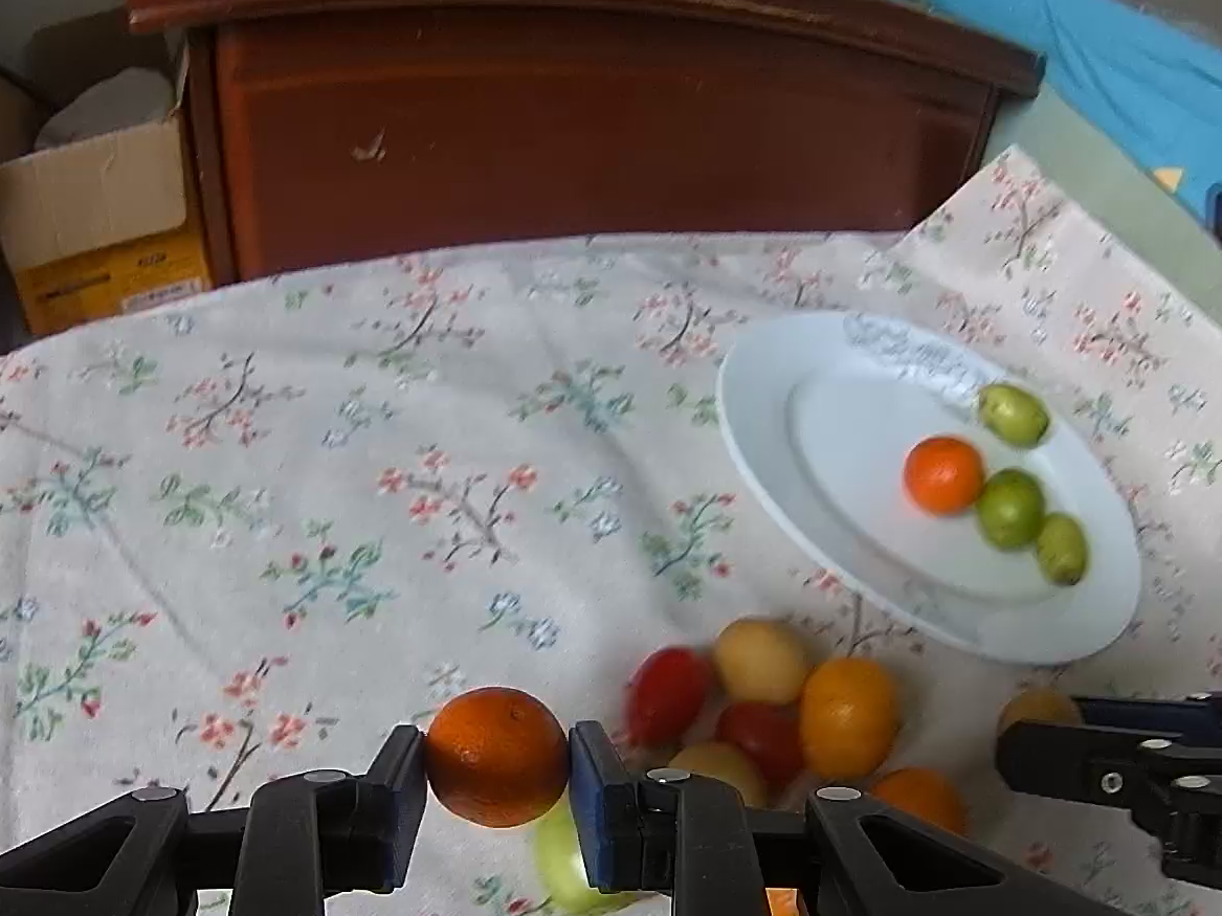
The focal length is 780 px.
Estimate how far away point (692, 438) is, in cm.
29.8
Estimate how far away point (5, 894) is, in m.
0.064
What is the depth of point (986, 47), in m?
0.309
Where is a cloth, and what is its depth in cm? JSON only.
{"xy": [225, 537], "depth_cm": 24.9}
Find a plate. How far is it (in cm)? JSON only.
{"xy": [824, 400], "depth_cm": 31.3}
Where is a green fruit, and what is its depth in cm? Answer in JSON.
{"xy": [1011, 505], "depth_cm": 24.9}
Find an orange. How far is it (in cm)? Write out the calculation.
Location: (498, 759)
Endpoints: (496, 688), (496, 826)
Size in pixels = 826 - 688 = 138 px
Actual size ≈ 2.6 cm
Distance from the camera = focal length · actual size / size in pixels = 780 · 2.6 / 138 = 14.7 cm
